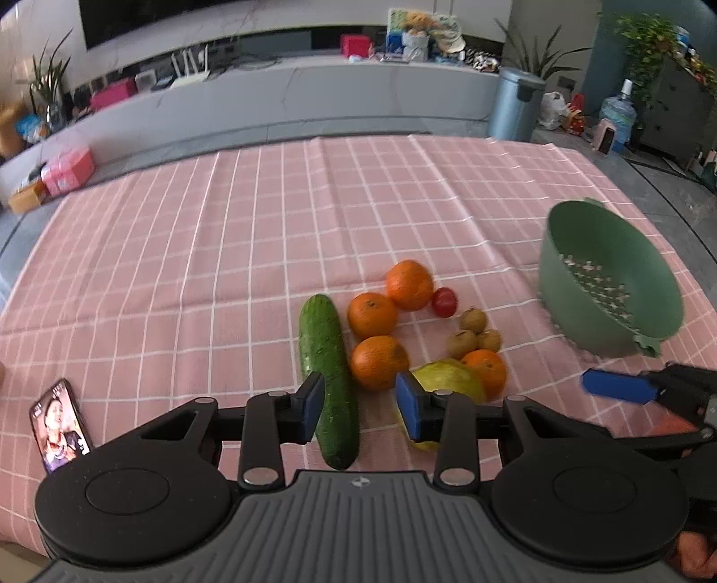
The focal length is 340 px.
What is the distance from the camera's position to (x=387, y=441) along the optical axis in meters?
0.24

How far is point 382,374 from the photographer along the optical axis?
244mm

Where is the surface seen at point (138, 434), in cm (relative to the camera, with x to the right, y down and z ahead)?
(-5.8, 3.5, 6.8)

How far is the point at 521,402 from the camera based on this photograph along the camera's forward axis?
9.1 cm

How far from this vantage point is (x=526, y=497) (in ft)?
0.17

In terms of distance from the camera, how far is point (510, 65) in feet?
5.18

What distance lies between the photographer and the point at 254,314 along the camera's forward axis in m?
0.31

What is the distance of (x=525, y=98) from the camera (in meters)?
1.24

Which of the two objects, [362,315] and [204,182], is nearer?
[362,315]

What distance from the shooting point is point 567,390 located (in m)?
0.27

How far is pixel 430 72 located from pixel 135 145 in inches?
62.93

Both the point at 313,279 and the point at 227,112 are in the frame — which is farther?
the point at 227,112

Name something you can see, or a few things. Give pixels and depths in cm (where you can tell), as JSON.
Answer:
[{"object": "big yellow-green fruit", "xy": [451, 379], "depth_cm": 21.2}, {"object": "cucumber", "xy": [330, 372]}, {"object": "pink checked cloth", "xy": [202, 251], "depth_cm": 36.5}, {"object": "long grey bench", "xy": [314, 94], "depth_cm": 141.8}, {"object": "small red tomato", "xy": [445, 302], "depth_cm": 30.8}, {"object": "phone", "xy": [58, 424]}]

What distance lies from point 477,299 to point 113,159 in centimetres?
197.3

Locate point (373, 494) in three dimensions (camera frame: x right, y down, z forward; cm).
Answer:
(0.2, 3.8, 5.7)

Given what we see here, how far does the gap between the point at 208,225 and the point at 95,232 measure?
21.8 centimetres

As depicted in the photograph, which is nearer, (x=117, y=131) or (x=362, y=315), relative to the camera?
(x=362, y=315)

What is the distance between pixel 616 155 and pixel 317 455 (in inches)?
101.10
